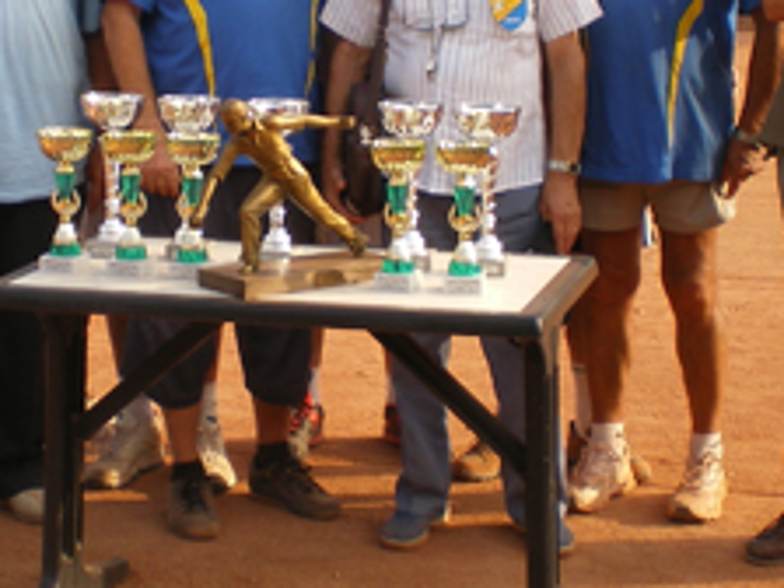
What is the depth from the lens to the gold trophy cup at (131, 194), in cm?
405.5
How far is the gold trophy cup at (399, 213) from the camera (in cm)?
381.4
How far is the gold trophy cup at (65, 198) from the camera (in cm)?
410.2
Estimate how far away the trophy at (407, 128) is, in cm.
386.9
